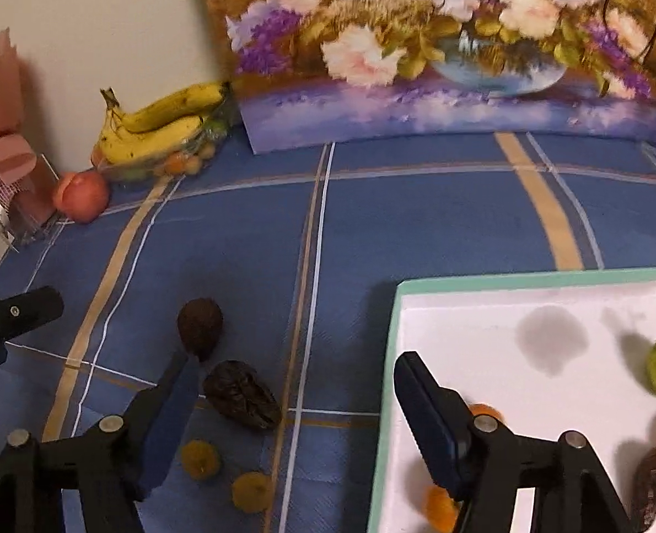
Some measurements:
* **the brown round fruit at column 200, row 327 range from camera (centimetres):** 22.7
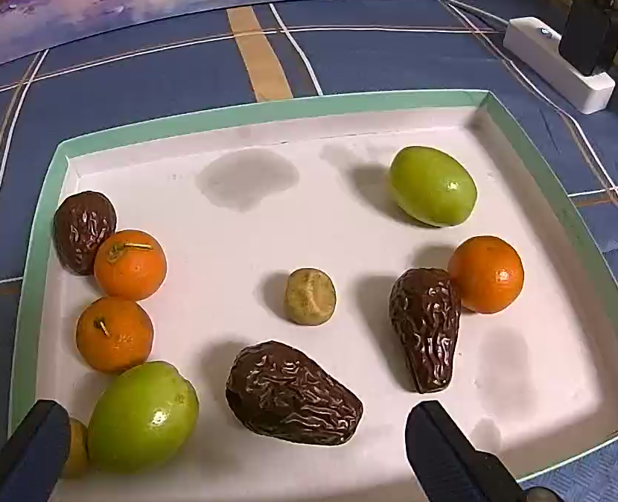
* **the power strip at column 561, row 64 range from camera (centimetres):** 34.2
